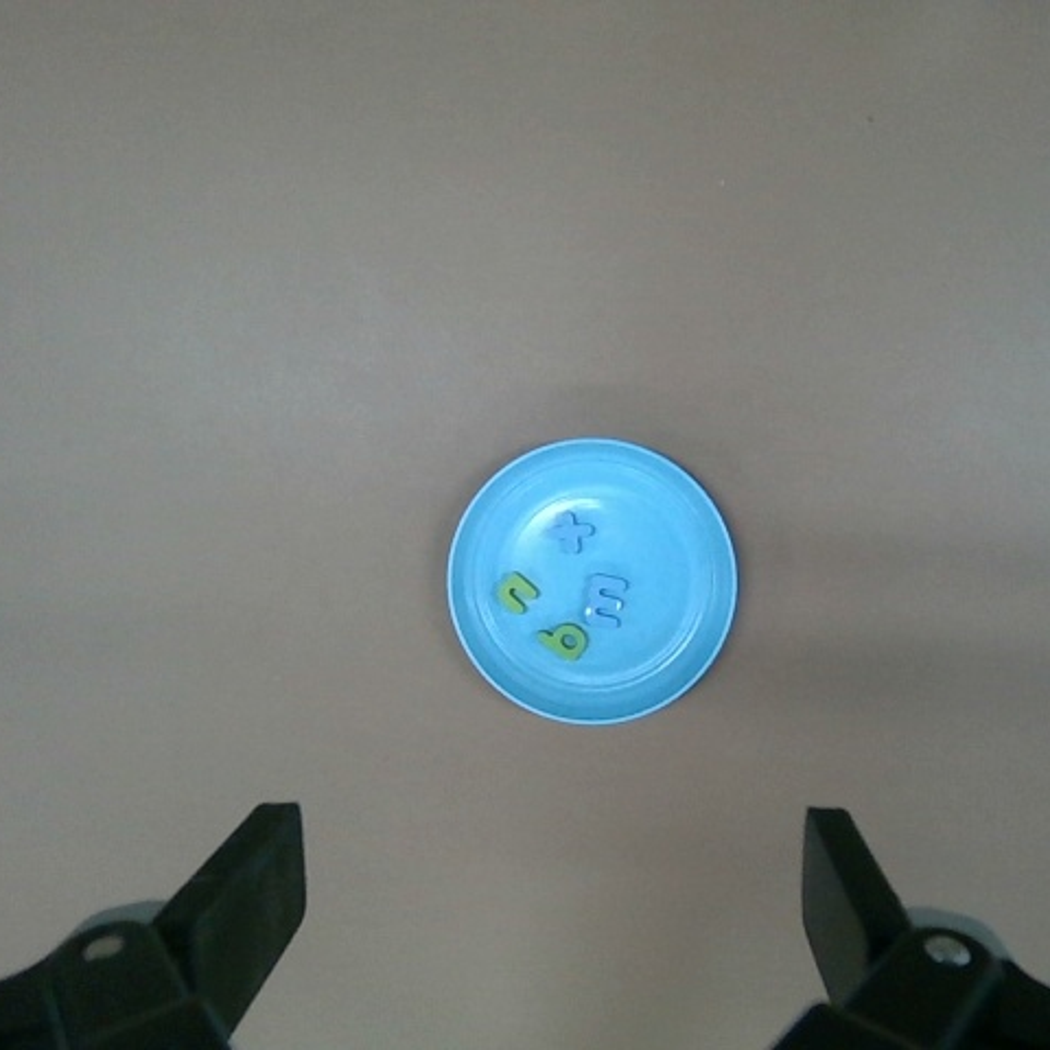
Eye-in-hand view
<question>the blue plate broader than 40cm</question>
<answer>No</answer>
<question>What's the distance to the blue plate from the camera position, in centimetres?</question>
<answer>60.4cm</answer>
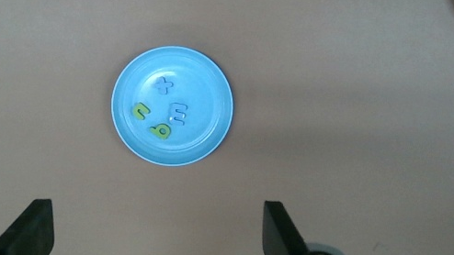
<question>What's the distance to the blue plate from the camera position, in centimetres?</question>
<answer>60.4cm</answer>
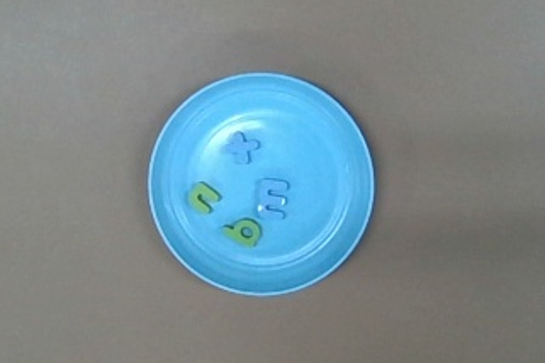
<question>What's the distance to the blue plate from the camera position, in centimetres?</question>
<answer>60.1cm</answer>
